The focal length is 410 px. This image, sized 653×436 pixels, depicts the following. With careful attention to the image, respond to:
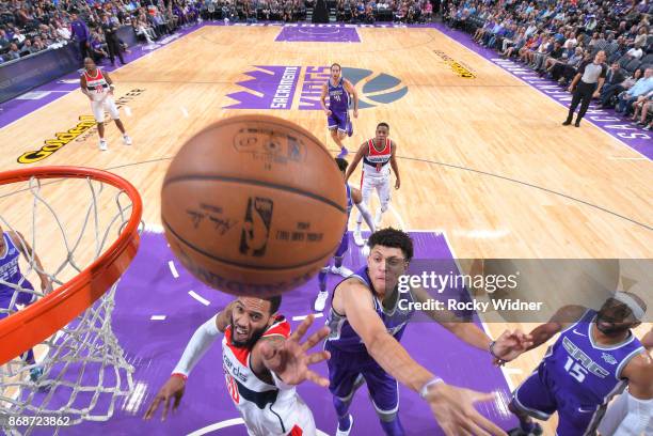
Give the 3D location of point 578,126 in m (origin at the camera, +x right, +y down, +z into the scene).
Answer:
(5.50, -1.99, 9.05)

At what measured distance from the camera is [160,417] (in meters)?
3.13

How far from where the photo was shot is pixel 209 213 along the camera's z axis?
1.46 meters

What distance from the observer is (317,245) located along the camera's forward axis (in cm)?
160

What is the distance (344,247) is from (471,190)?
120 inches

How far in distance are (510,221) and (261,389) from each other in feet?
14.8

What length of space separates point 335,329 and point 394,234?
0.68 metres

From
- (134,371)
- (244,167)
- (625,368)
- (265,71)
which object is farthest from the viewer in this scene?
(265,71)

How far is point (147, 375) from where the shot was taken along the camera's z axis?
3453mm

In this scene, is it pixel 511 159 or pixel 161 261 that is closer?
pixel 161 261

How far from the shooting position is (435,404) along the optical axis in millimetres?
1382

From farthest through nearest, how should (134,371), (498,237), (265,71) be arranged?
(265,71) → (498,237) → (134,371)

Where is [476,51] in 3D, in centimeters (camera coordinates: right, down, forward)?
(595, -658, 1645)

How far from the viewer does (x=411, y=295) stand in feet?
8.43

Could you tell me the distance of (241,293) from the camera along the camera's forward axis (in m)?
1.61

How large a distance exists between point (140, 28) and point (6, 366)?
16715 millimetres

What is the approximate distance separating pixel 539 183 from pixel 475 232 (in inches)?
82.7

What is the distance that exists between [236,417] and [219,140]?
2.40m

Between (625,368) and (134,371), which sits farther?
(134,371)

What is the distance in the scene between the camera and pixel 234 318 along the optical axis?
2207 millimetres

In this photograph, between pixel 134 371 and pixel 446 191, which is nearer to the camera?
pixel 134 371

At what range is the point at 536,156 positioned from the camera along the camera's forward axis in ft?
24.9

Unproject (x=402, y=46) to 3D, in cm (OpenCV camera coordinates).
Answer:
(310, -696, 1686)
